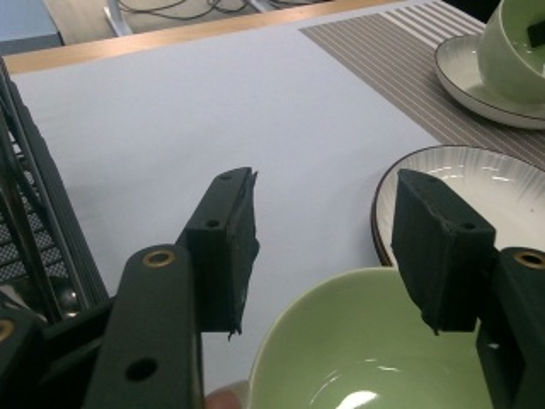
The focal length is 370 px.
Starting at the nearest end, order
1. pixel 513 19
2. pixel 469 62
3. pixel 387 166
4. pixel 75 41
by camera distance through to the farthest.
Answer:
pixel 387 166 → pixel 513 19 → pixel 469 62 → pixel 75 41

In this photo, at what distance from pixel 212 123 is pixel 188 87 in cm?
6.7

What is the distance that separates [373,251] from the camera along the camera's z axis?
10.71 inches

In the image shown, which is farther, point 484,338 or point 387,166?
point 387,166

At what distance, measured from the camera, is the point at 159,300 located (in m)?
0.063

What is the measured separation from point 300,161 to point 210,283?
10.24 inches

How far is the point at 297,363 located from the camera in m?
0.154

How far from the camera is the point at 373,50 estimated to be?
0.477 meters

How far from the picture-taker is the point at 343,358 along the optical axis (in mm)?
174

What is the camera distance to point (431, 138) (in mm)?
362

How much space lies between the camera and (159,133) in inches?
13.59

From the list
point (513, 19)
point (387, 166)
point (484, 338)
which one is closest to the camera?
point (484, 338)

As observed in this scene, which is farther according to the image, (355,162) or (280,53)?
(280,53)

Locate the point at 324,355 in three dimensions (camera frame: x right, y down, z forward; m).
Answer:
(0.024, 0.069, 0.168)

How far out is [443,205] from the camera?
3.26 inches

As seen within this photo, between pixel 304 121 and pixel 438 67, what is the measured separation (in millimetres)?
171

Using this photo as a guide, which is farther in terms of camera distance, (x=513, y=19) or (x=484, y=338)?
(x=513, y=19)

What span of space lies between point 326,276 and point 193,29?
0.416 metres

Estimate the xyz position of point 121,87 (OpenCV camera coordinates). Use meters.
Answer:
(-0.154, -0.120, 0.389)

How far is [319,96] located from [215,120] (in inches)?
4.66

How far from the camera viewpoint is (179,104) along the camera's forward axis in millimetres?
375

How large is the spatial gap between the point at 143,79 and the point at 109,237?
0.674 feet

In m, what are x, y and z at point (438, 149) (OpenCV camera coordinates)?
(0.136, -0.045, 0.292)
